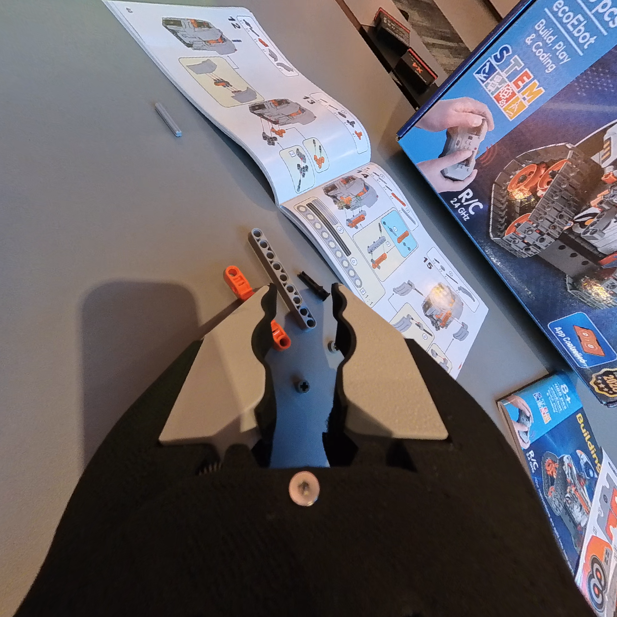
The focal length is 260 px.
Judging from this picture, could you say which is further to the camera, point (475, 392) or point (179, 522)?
point (475, 392)

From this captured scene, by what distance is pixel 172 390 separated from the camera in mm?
75

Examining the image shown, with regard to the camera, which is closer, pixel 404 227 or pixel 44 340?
pixel 44 340

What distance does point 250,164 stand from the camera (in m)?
0.186

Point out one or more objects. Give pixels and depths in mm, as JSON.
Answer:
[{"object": "smaller booklet", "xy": [567, 484], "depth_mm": 214}, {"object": "grey table", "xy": [100, 200], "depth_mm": 134}, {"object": "black pin", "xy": [313, 283], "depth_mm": 170}, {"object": "long grey holed beam", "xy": [282, 279], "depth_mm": 164}, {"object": "orange connector", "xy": [237, 281], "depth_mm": 146}, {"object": "grey axle", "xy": [168, 119], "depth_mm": 163}]

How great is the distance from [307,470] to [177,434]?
34 mm

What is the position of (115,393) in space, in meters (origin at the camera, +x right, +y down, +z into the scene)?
(-0.083, 0.037, 0.111)

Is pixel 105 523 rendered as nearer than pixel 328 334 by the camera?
Yes

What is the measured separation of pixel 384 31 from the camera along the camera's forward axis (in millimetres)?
355

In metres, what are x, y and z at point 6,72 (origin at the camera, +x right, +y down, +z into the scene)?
(-0.157, -0.123, 0.135)

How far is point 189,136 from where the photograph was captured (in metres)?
0.170

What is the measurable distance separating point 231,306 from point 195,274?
0.026 metres

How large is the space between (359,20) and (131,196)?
16.62 inches

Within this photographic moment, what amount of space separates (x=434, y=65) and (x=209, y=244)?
518 mm

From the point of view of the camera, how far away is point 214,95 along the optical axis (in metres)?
0.186

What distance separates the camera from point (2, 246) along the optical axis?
111mm

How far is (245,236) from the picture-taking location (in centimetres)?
16.4

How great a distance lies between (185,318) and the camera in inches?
5.25
